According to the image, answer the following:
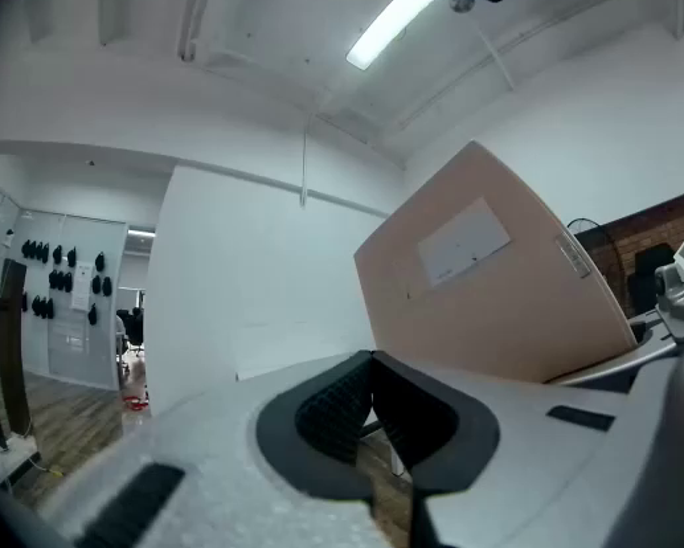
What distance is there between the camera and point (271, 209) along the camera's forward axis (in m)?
1.524

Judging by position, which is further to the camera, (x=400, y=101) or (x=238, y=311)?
(x=400, y=101)

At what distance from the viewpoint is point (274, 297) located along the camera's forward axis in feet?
4.656

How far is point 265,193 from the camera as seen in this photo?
151.6cm

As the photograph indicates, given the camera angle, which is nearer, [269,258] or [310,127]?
[269,258]

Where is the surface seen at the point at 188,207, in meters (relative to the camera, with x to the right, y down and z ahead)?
(-1.080, -0.434, 1.195)

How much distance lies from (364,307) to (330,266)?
48.9 cm

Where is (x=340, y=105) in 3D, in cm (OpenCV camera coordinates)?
(-7.2, -184.6, 176.7)

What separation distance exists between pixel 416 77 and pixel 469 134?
900mm

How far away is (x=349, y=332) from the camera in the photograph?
1673 mm

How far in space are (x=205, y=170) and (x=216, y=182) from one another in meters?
0.134

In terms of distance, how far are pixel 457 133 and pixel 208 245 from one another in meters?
2.810

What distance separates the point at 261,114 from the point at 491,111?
2.500 meters

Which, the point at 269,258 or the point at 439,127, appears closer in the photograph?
the point at 269,258

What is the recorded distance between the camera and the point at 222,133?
1327 millimetres

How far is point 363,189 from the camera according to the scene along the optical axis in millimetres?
2011

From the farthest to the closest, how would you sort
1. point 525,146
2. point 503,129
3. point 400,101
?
point 400,101, point 503,129, point 525,146

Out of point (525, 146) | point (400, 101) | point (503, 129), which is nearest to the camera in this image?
point (525, 146)

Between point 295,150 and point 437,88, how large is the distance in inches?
70.01

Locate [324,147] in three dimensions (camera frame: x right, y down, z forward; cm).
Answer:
(-21.0, -130.4, 184.6)

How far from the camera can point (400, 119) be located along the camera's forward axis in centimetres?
197.0

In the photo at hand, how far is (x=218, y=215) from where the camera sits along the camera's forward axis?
1.305 metres

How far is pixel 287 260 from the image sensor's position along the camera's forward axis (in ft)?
4.997
